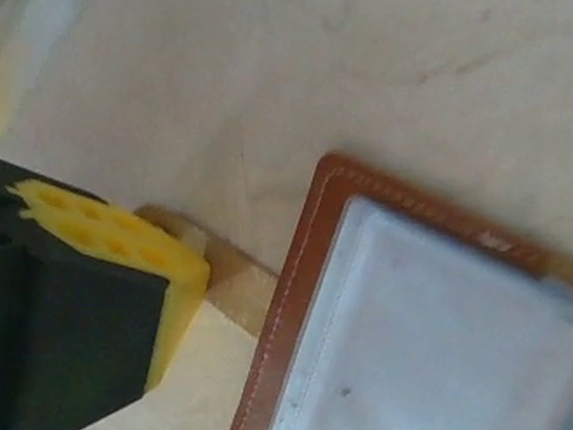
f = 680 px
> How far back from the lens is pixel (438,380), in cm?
15.3
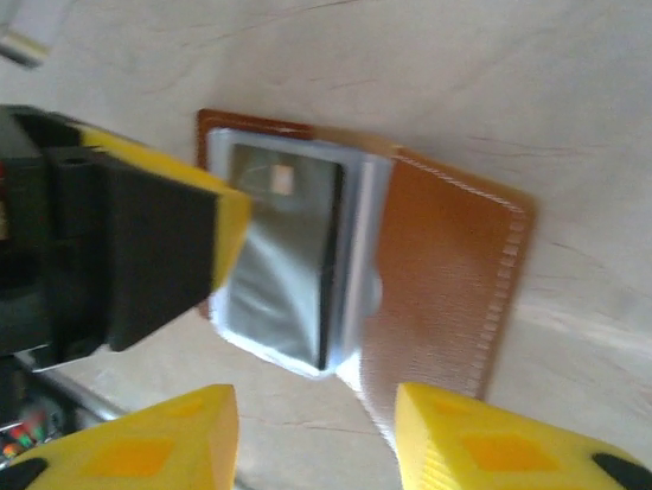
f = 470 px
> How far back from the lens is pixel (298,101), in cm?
18.0
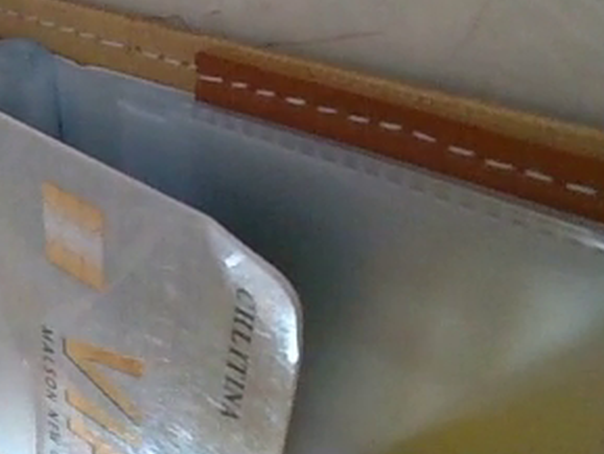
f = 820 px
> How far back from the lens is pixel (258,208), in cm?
8.3
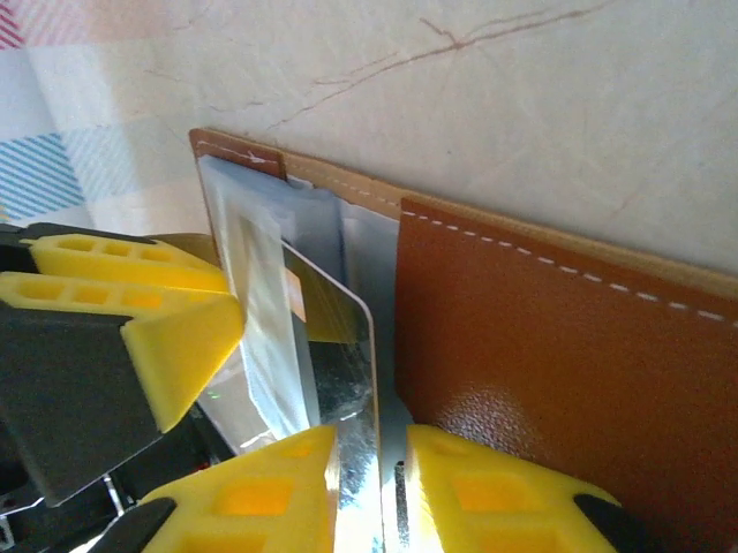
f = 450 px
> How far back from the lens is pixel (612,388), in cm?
5.8
